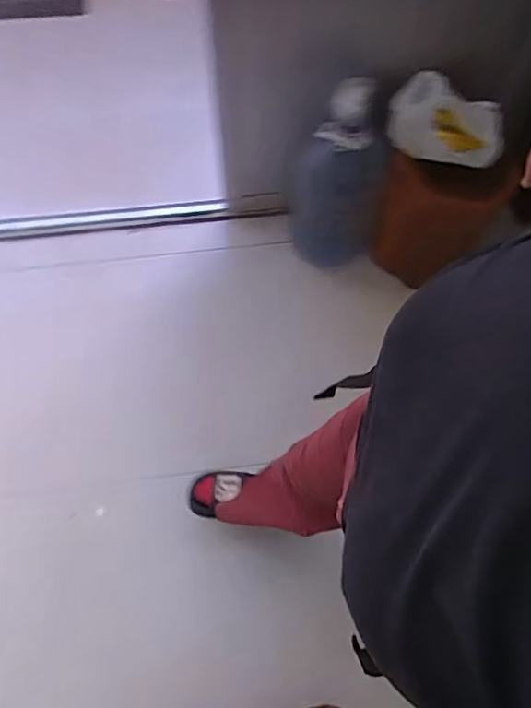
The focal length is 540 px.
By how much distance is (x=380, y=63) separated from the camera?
1.231 metres

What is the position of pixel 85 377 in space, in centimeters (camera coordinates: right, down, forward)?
(-53.5, 7.0, 159.7)

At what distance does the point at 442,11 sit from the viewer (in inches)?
43.19

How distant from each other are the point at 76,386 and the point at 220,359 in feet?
1.426

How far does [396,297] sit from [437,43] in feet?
1.887

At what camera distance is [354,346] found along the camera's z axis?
59.03 inches

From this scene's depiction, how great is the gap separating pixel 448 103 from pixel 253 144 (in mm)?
588

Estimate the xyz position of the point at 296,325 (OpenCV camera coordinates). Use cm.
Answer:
(8.7, -8.0, 152.5)

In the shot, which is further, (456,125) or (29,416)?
(29,416)

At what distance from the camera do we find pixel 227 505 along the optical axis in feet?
3.697

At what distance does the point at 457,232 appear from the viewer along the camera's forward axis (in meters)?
1.241

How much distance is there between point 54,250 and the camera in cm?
144.5

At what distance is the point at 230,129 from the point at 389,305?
0.630 metres

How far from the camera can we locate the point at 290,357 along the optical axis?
5.151ft

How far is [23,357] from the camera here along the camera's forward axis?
1543mm

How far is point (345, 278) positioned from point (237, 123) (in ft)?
1.626

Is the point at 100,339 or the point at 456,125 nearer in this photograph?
the point at 456,125

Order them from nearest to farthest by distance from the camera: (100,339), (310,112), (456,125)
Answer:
1. (456,125)
2. (310,112)
3. (100,339)

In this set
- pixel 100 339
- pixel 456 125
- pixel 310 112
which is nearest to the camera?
pixel 456 125

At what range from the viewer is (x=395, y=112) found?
1.079 m

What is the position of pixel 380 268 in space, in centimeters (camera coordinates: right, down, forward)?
(29.0, -21.5, 135.8)

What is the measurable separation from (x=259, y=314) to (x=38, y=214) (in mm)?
671

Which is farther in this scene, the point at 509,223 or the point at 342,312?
the point at 342,312
